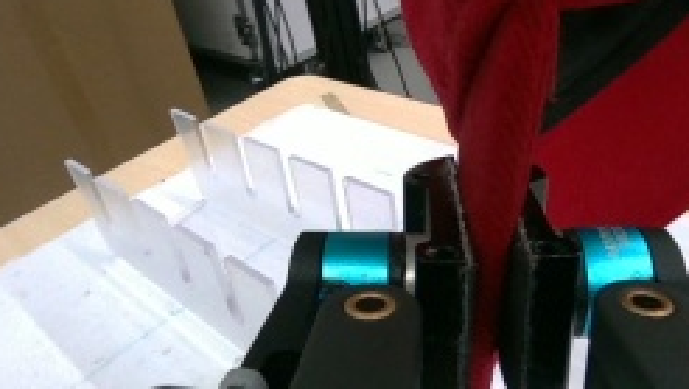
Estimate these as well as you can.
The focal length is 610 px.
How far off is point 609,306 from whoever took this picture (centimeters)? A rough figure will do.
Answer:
7 centimeters
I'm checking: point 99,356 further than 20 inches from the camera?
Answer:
nope
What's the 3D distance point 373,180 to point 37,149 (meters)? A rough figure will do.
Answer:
1.52 meters
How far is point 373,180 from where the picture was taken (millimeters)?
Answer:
404 millimeters
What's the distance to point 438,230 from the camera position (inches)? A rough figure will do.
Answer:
3 inches
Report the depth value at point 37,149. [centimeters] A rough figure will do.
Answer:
168 centimeters
